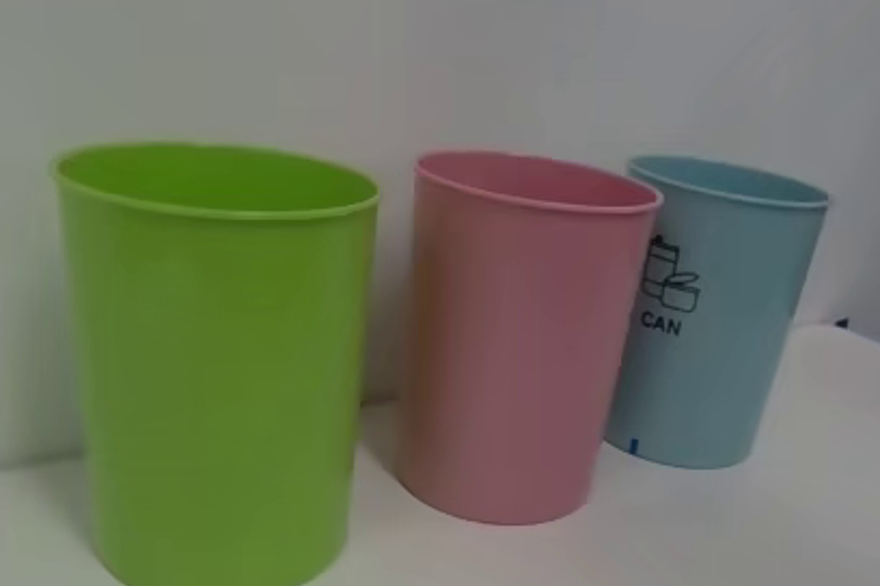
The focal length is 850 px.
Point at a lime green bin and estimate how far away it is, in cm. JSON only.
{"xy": [214, 369], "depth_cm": 39.5}
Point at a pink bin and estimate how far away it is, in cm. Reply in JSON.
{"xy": [525, 335], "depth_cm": 49.2}
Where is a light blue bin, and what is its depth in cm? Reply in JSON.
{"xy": [710, 317], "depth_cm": 60.2}
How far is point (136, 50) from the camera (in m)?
0.477
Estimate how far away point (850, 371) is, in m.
0.903
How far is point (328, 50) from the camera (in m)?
0.539
